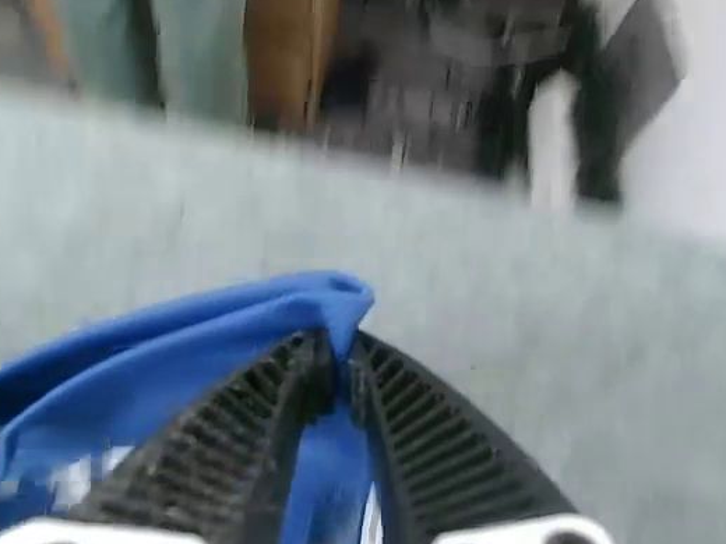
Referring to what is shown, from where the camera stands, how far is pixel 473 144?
1298 mm

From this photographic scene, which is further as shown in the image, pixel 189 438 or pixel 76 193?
pixel 76 193

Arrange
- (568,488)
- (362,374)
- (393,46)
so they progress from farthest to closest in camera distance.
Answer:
(393,46)
(568,488)
(362,374)

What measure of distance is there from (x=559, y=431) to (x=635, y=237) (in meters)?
0.135

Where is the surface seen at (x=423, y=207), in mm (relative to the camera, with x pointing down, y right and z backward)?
(-39, 36, -375)

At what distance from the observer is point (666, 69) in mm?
974

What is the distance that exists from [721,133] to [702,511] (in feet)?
2.153

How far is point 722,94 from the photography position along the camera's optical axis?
82.3 centimetres

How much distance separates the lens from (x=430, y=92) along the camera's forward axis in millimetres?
1355

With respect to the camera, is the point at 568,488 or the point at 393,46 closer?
the point at 568,488

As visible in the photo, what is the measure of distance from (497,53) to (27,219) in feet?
4.188

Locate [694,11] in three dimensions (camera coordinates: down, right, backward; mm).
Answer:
(-381, 485, -910)

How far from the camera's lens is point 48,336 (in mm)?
316

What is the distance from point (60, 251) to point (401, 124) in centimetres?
103.9

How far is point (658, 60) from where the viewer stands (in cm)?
100.3

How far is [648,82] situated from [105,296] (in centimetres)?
97.6

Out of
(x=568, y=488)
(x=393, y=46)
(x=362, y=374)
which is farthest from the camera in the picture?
(x=393, y=46)

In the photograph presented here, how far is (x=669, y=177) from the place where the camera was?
3.039 ft

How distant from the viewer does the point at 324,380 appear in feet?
0.420

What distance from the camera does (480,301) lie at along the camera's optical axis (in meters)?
0.350

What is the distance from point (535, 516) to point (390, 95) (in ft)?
4.318

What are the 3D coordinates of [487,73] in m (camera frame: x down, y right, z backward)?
(-0.443, 0.278, -1.394)

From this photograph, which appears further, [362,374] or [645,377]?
[645,377]
